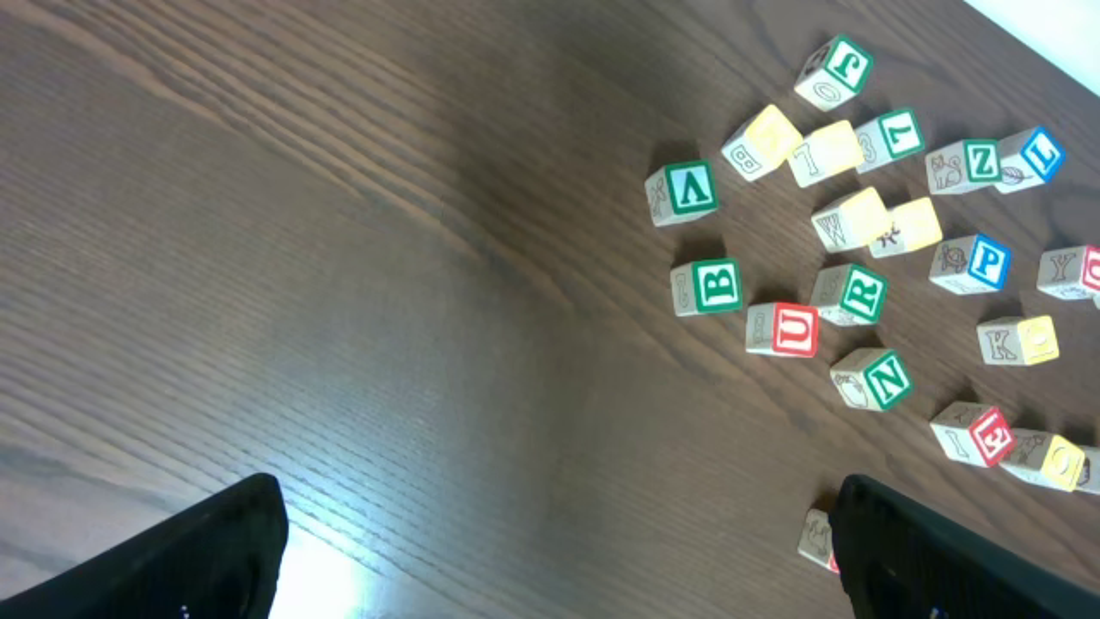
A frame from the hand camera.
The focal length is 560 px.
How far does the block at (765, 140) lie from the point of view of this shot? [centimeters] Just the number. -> 33.8
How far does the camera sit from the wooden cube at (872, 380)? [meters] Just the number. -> 0.343
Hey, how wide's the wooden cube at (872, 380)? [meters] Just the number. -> 0.040
